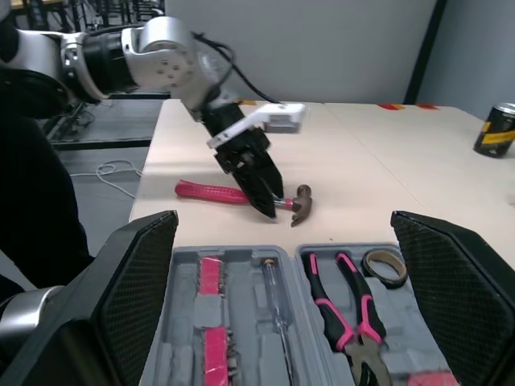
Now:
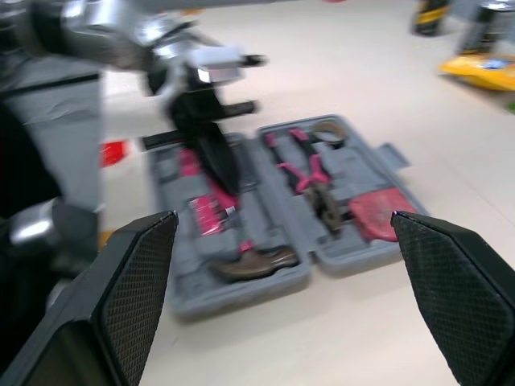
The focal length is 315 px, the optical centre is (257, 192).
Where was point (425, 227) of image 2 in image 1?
on the gripper
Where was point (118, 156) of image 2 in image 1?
hidden
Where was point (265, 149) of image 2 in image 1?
[305, 275]
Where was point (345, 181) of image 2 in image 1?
[402, 342]
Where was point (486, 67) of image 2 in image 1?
out of view
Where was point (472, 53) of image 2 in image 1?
out of view
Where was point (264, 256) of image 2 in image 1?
out of view
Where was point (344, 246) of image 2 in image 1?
out of view
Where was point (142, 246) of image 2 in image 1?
on the gripper
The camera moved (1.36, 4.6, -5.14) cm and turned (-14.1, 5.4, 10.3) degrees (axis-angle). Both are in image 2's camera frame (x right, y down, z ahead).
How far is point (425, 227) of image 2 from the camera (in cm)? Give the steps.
Same point in image 1: it moves with the camera, so can't triangulate
Depth ≈ 8.3 cm
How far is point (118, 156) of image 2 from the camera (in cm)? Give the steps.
Same point in image 1: hidden, so can't triangulate
Depth ≈ 37.7 cm
